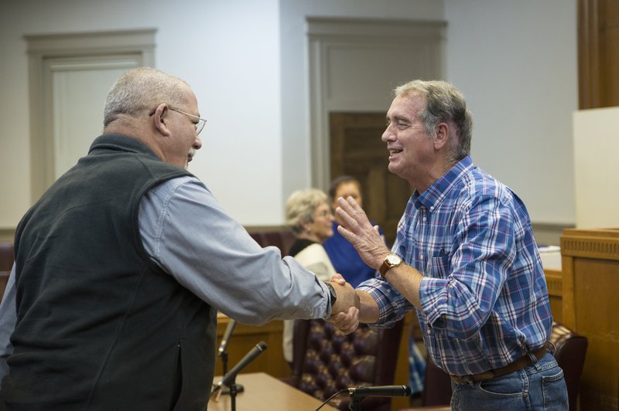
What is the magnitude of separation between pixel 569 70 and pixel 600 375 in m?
4.00

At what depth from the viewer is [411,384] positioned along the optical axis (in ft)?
16.3

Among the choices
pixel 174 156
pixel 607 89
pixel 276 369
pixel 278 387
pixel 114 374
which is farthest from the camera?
pixel 607 89

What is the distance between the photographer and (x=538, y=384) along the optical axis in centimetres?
194

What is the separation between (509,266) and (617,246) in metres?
0.94

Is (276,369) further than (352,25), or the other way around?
(352,25)

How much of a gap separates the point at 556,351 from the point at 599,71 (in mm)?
3744

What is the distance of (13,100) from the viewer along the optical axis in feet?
24.2

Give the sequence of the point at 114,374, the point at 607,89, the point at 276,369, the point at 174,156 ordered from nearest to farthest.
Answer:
the point at 114,374
the point at 174,156
the point at 276,369
the point at 607,89

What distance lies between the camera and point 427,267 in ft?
6.66

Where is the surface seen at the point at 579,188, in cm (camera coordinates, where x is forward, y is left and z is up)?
(424, -153, 9)

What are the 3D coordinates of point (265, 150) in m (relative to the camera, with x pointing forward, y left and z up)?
(7.29, 0.43, 0.54)

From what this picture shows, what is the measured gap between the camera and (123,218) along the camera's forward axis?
64.1 inches

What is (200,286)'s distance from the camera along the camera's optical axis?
1.68m

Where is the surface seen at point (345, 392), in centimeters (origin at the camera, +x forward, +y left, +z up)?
(176, -8, -44)

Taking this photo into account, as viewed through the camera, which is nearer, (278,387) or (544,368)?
(544,368)

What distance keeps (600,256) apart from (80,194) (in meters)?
1.85

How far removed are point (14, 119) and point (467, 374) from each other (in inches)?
255

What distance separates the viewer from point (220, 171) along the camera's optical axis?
23.8ft

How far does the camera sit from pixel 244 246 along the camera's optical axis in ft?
5.63

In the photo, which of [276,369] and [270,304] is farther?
[276,369]

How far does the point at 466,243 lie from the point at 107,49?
20.4 ft

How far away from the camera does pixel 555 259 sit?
3463 millimetres
